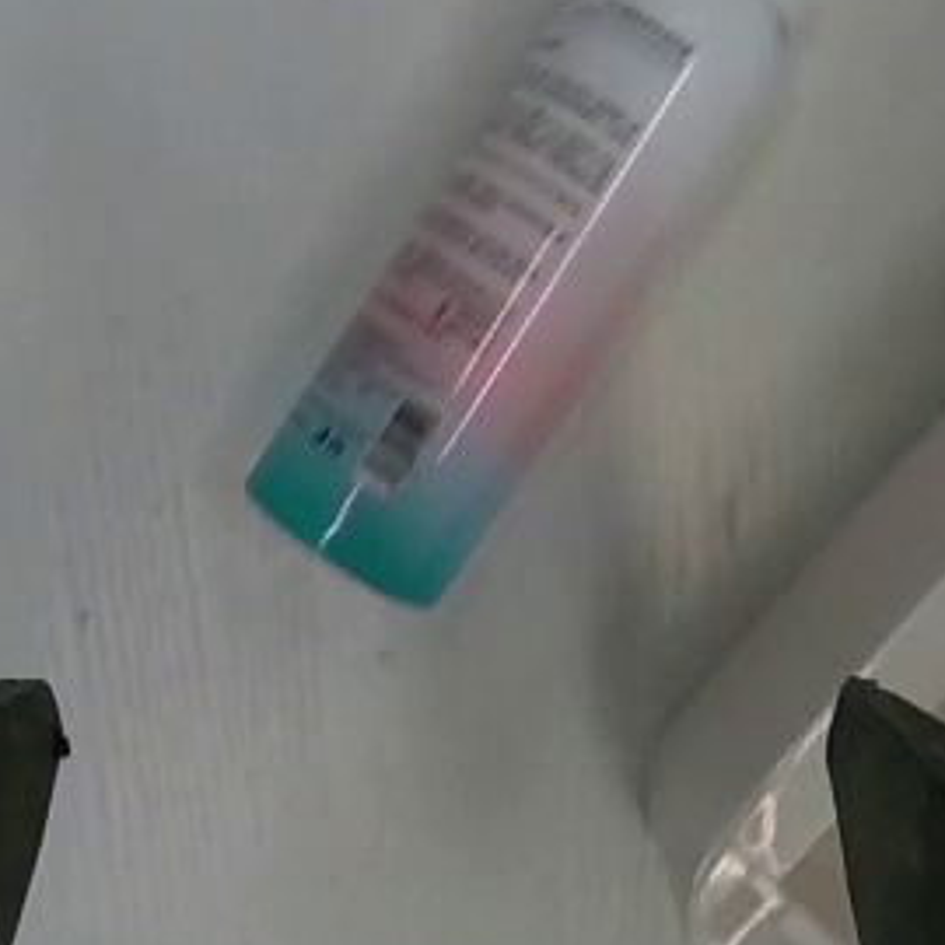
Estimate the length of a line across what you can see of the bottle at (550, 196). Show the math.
Real size ≈ 4.0 cm
Edge pixels: (474, 145), (657, 268)
Size in pixels = √((657 − 474)² + (268 − 145)²) = 220 px
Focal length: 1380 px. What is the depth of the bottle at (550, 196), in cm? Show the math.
Distance = focal length × real size / size in pixels = 1380 × 4.0 / 220 = 25.1 cm
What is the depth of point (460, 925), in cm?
30.2
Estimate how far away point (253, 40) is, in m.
0.282
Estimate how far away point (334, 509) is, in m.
0.249
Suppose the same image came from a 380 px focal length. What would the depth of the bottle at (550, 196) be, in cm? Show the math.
Distance = focal length × real size / size in pixels = 380 × 4.0 / 220 = 6.9 cm
